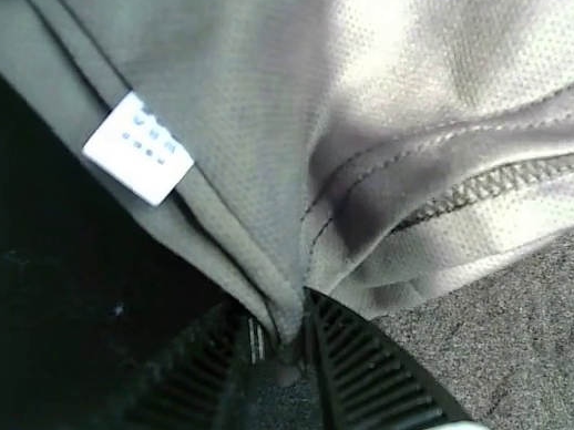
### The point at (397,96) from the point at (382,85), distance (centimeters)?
Just about 0.6cm.

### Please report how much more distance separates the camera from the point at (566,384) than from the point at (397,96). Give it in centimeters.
Roughly 3.4cm.

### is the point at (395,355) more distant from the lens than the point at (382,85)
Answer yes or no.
No

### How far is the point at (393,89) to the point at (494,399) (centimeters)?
Roughly 12.2cm in a straight line.

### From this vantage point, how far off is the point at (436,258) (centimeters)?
Roughly 15.0cm.

